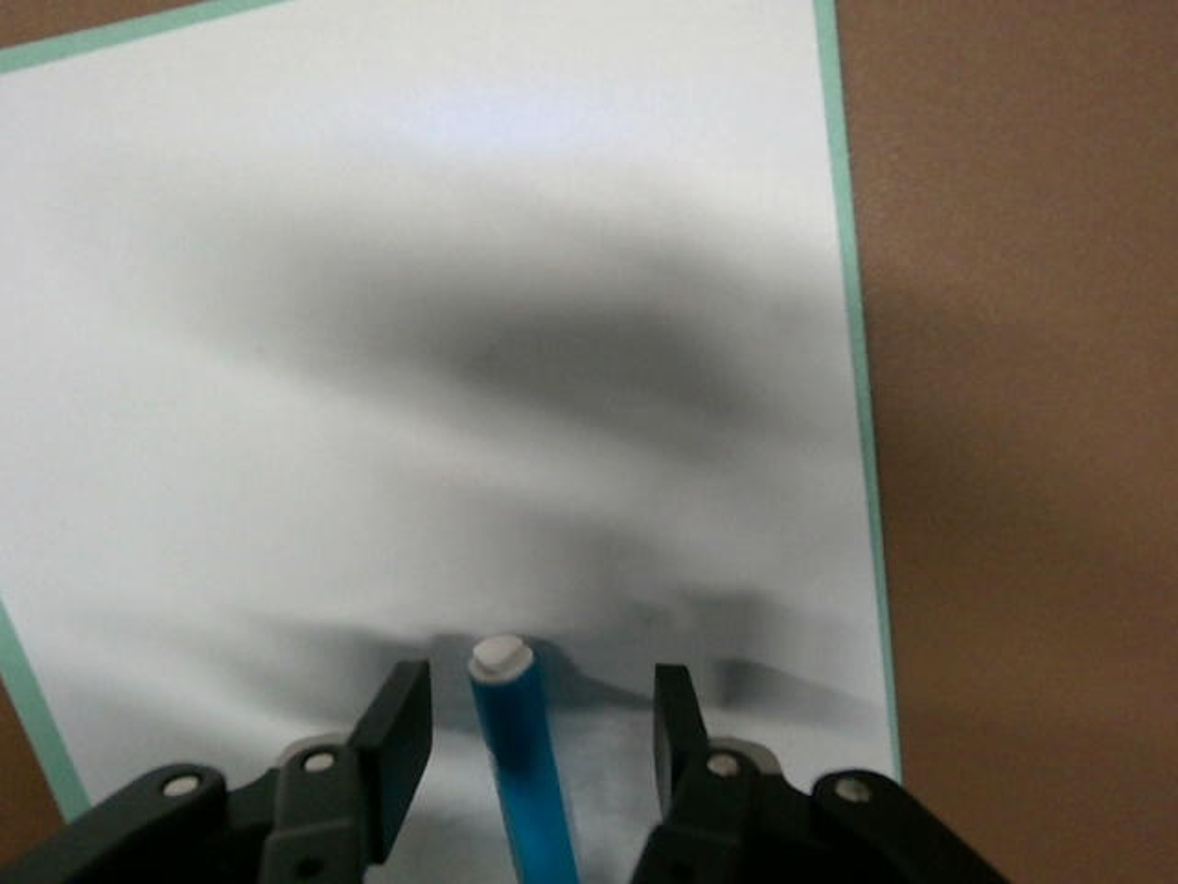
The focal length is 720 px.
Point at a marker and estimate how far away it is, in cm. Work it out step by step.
Position in the image: (527, 772)
Edges: (494, 767), (554, 756)
Size in pixels = √((554 - 494)² + (767 - 756)²) = 61 px
Real size ≈ 1.4 cm
Depth = focal length × real size / size in pixels = 720 × 1.4 / 61 = 16.5 cm
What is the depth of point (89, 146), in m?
0.147
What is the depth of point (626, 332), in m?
0.152
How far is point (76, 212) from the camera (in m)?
0.151
